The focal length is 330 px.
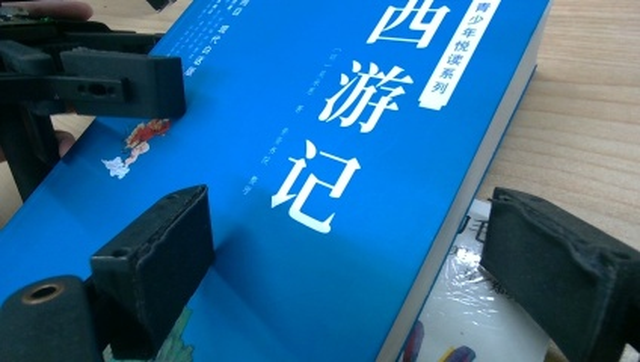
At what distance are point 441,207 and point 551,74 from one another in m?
0.10

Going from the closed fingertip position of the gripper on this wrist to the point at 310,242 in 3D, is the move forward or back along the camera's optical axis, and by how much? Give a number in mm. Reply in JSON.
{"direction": "back", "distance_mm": 36}

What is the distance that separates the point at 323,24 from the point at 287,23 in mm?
20

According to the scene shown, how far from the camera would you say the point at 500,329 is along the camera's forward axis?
3.60 inches

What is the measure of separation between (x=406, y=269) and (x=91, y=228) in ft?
0.34

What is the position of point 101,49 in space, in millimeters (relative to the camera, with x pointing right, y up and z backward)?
(-116, 70, -174)

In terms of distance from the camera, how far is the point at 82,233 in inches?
4.27

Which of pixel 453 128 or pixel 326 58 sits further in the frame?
pixel 326 58

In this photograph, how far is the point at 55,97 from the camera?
0.12 metres

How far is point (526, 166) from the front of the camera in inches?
4.67

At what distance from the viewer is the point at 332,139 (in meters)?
0.09

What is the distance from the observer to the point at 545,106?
125 mm

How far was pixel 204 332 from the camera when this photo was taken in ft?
0.25

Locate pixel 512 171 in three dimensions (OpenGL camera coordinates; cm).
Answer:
(7.1, 0.3, -12.0)

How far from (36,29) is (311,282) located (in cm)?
18.5

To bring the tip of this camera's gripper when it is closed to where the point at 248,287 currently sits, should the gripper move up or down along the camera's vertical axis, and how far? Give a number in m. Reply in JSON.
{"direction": "down", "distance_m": 0.019}

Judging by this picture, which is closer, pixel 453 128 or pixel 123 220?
pixel 453 128

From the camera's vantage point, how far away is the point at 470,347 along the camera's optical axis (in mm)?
92

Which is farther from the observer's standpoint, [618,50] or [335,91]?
[618,50]

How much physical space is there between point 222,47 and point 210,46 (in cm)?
1.2

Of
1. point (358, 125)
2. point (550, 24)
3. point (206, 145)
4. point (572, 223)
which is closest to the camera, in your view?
point (572, 223)

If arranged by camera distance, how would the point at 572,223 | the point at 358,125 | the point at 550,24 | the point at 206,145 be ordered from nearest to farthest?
1. the point at 572,223
2. the point at 358,125
3. the point at 206,145
4. the point at 550,24

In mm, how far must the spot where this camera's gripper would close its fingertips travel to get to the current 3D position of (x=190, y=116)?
64

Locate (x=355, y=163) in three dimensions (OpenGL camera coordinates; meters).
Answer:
(0.009, 0.004, -0.081)

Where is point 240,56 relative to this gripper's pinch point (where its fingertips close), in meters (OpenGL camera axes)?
(-0.040, 0.055, -0.016)

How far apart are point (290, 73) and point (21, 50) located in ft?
0.34

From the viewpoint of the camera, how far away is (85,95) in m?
0.12
